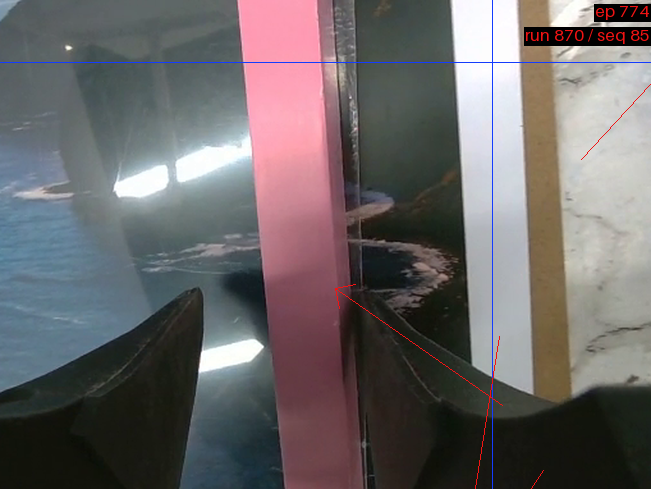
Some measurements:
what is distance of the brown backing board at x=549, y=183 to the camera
14.1 centimeters
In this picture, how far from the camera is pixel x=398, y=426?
8.7 centimeters
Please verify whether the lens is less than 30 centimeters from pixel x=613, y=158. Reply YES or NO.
YES
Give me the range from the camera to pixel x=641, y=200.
13.9 centimeters
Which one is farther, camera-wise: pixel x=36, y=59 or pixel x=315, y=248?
pixel x=36, y=59
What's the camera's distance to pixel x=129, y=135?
15.8 centimeters
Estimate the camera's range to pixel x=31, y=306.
17.9 centimeters
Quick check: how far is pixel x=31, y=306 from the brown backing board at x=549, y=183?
17.9 centimeters
